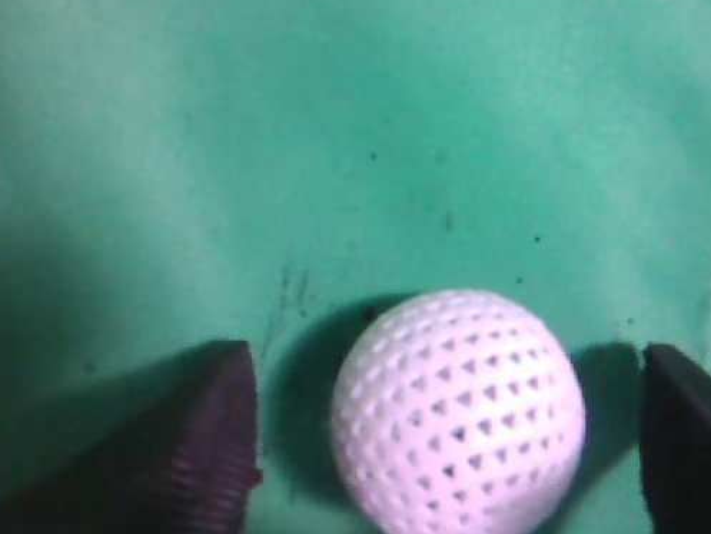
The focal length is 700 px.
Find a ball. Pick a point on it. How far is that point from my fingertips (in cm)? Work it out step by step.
Where the fingertips would meet: pixel (442, 336), depth: about 12.1 cm
Ball: pixel (457, 418), depth: about 10.3 cm
Ahead = object depth - fingertip depth = 10.3 - 12.1 = -1.8 cm
Right of the fingertips: about 0.2 cm
Down from the fingertips: about 0.8 cm
Straight-line distance = sqrt(ahead^2 + right^2 + down^2) = sqrt((-1.8)^2 + 0.2^2 + 0.8^2) = 2.0 cm
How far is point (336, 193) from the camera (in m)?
0.13
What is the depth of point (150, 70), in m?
0.13
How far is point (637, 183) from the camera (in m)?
0.13
